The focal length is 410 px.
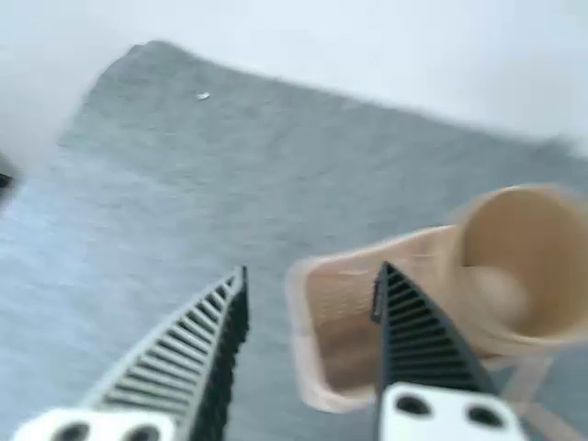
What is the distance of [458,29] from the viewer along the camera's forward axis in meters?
0.372

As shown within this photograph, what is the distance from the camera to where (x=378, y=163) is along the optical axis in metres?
0.407

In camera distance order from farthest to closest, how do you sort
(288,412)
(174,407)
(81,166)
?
(81,166) → (288,412) → (174,407)

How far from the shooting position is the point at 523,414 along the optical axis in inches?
12.44

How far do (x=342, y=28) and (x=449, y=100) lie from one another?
13.2cm

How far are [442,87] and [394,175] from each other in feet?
0.357

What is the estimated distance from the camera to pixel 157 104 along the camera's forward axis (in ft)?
1.496

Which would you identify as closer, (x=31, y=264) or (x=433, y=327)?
(x=433, y=327)

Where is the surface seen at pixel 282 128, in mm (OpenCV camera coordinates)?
(-10, -99, 432)

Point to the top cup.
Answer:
(524, 267)

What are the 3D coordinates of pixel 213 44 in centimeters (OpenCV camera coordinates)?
(-9.1, -20.5, 47.9)

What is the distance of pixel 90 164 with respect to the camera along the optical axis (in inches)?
17.07

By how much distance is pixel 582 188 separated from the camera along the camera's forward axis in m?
0.378

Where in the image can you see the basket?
(340,302)

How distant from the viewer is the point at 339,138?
0.422 m

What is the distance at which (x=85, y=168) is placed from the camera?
1.418 feet

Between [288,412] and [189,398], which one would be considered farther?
[288,412]

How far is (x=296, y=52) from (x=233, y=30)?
0.074 metres

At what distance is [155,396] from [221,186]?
339 mm
